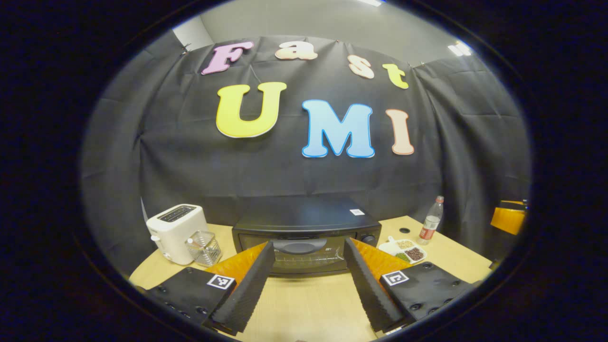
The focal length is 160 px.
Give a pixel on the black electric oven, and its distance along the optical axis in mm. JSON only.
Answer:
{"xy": [306, 232], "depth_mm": 306}

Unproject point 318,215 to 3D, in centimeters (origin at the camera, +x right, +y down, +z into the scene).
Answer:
(3.8, 12.6, 39.0)

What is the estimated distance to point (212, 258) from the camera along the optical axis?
0.343 meters

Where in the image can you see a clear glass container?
(205, 248)

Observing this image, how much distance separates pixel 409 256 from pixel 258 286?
0.539m

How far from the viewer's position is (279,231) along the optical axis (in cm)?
30.1

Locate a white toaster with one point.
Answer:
(176, 231)

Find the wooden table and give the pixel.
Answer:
(308, 308)

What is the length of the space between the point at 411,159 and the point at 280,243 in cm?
87.1

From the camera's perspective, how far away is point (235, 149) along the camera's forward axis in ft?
1.999

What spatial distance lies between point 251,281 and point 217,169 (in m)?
0.649

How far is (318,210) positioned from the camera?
429 millimetres

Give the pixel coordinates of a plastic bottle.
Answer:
(432, 227)

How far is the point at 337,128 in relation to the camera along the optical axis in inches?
26.62

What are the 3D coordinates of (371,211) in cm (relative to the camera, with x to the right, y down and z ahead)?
(35.4, 22.5, 72.8)

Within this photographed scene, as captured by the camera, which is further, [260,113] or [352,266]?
[260,113]

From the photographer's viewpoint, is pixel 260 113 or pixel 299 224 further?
pixel 260 113

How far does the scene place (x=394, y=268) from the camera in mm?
73

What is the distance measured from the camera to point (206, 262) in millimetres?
320

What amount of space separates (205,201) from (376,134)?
3.077 ft

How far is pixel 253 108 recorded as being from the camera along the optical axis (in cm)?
62.5

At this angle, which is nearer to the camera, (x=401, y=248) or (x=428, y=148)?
(x=401, y=248)
